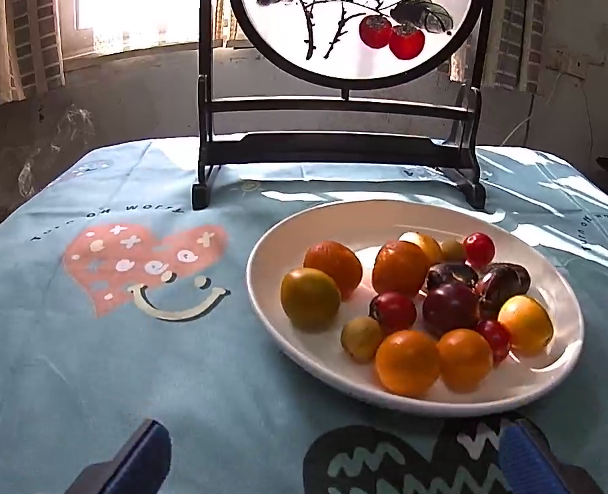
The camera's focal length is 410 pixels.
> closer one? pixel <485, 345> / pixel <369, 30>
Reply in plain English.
In the depth comparison of pixel <485, 345> and pixel <369, 30>, the closer one is pixel <485, 345>.
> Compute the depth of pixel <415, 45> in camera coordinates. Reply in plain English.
The camera is separated from pixel <415, 45> by 44.3 cm.
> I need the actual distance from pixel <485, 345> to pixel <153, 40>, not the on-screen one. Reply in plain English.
Measured point to point, pixel <485, 345> and pixel <153, 40> are 109.1 cm apart.
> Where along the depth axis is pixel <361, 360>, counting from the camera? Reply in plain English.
From the lens, pixel <361, 360> is about 24.2 cm away.
